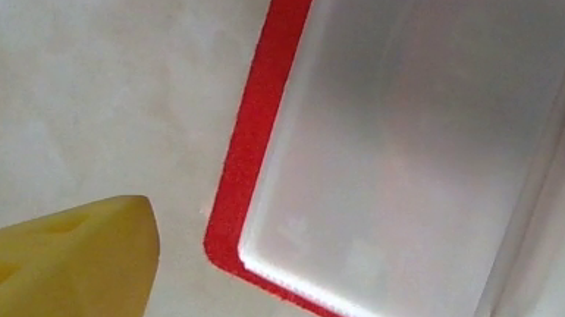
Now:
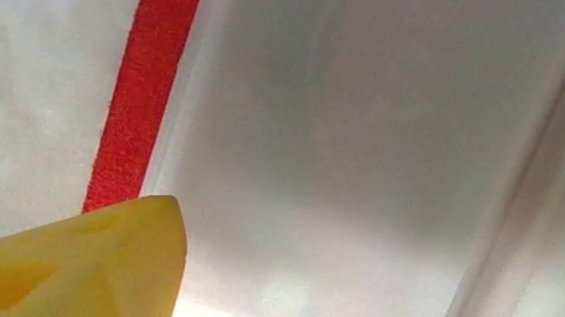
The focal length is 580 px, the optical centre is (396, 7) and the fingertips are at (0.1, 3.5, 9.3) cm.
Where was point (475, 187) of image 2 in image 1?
[508, 174]
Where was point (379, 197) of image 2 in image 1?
[432, 183]
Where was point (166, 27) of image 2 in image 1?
[276, 58]
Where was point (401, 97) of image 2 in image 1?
[446, 105]
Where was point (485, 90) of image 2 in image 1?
[510, 98]
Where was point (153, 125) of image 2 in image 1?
[267, 130]
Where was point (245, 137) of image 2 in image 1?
[332, 137]
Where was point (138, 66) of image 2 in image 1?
[257, 87]
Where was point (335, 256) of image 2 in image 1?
[399, 232]
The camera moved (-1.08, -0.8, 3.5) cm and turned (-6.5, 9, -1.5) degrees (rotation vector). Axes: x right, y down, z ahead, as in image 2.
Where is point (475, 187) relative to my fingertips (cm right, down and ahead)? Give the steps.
In image 1: (508, 174)
Lens distortion: small
With the camera's turn undone = (508, 174) rotated by (6.5, -9, 1.5) degrees = (410, 104)
Shift in y = 104 − 187 = -83 px
Pixels from centre = 104 − 7 = 97 px
Depth = (focal length × move down − pixels from centre × move ahead) / shift = (580 × (-0.8) − 97 × 3.5) / (-83) = (-464 − 339.5) / (-83) = -803.5 / (-83) = 9.7 cm
Right of the camera = (x − centre x) × depth / focal length = (475 − 396) × 9.7 / 580 = 1.3 cm
Down from the camera = (y − centre y) × depth / focal length = (187 − 7) × 9.7 / 580 = 3.0 cm
Offset = (right, down, depth) − fingertips = (1.3, 3.0, 9.7) − (0.1, 3.5, 9.3) = (1.2, -0.5, 0.4) cm
Between the fingers? maybe
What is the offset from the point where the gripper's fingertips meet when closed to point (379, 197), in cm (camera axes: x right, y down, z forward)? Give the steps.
In image 1: (432, 183)
Lens distortion: small
With the camera's turn undone = (432, 183) rotated by (6.5, -9, 1.5) degrees = (337, 113)
Shift in y = 113 − 197 = -84 px
Pixels from centre = 113 − 7 = 106 px
Depth = (focal length × move down − pixels from centre × move ahead) / shift = (580 × (-0.8) − 106 × 3.5) / (-84) = (-464 − 371) / (-84) = -835 / (-84) = 9.9 cm
Right of the camera = (x − centre x) × depth / focal length = (379 − 396) × 9.9 / 580 = -0.3 cm
Down from the camera = (y − centre y) × depth / focal length = (197 − 7) × 9.9 / 580 = 3.2 cm
Offset = (right, down, depth) − fingertips = (-0.3, 3.2, 9.9) − (0.1, 3.5, 9.3) = (-0.4, -0.3, 0.6) cm
Between the fingers? maybe
